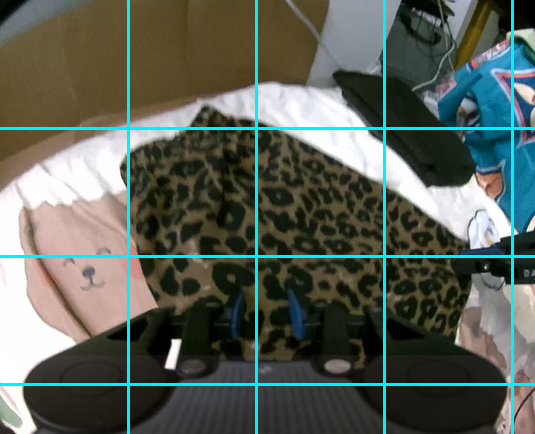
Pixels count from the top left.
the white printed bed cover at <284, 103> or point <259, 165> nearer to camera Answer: point <259, 165>
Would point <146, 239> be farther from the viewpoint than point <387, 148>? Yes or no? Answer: no
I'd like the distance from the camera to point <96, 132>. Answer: 29.6 cm
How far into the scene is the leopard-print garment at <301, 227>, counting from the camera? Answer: 22.0 cm
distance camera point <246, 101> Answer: 32.5 cm
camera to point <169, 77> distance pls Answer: 32.2 cm
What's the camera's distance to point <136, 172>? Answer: 20.0 cm
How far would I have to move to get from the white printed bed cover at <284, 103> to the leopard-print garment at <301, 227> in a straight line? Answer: 21.4 cm
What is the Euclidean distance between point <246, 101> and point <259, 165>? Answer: 14.7 cm
